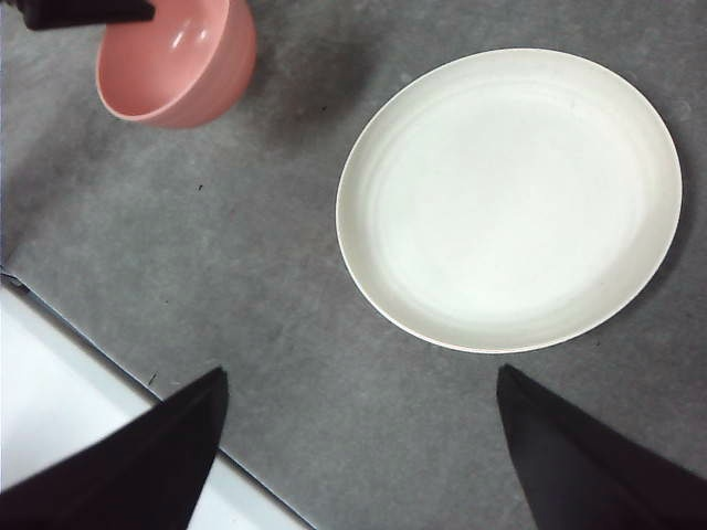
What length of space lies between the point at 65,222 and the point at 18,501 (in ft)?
1.493

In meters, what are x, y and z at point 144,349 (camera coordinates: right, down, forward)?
(-0.167, 0.066, 0.383)

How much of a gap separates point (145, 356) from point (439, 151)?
0.873 ft

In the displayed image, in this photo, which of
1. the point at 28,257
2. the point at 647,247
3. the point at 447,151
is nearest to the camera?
the point at 647,247

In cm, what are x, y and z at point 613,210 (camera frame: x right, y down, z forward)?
(14.9, -3.1, 29.6)

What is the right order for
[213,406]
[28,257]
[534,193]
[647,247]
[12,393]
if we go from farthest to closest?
[28,257]
[12,393]
[534,193]
[647,247]
[213,406]

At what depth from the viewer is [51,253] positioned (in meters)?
0.452

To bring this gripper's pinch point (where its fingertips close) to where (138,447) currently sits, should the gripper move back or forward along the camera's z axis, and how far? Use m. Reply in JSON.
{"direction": "back", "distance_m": 0.039}

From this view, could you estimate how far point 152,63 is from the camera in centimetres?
37.7

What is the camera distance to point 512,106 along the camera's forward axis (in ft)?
1.114

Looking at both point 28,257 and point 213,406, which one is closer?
point 213,406

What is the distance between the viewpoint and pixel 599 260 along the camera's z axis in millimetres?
290

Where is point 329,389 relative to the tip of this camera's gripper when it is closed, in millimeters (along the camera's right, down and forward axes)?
(-22, 52, 201)

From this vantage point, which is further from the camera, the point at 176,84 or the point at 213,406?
the point at 176,84

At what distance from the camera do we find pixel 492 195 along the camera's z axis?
0.326 meters

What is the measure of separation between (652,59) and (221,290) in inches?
13.21

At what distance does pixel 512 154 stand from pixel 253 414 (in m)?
0.245

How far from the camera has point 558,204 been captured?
1.014 feet

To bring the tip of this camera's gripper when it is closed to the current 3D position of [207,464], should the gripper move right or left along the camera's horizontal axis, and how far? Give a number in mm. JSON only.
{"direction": "left", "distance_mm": 35}

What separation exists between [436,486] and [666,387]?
134mm

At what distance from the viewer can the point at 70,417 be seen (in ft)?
1.264

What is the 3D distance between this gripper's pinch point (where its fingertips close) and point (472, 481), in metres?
0.191

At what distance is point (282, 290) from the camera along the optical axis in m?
0.359

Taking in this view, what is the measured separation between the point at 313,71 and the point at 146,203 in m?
0.183

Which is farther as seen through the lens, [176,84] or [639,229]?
[176,84]

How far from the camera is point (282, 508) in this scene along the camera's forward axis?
310 millimetres

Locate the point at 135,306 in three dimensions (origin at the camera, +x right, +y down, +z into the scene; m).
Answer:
(-0.181, 0.034, 0.400)
